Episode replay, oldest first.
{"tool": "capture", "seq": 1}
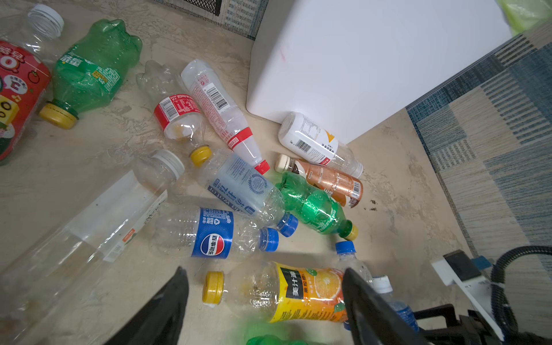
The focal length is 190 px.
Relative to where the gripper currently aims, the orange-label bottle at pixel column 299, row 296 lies 3.8 centimetres right and 14.5 centimetres down.
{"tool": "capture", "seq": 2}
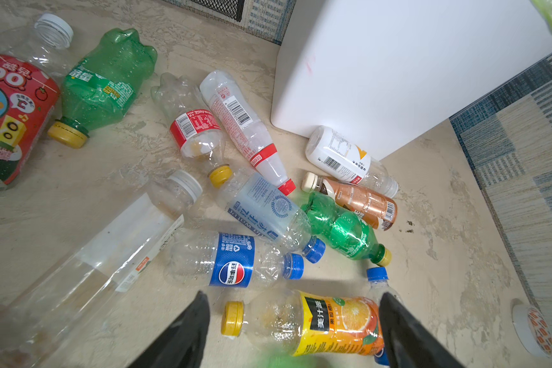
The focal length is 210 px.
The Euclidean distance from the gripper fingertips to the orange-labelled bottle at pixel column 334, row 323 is 18.7 centimetres.
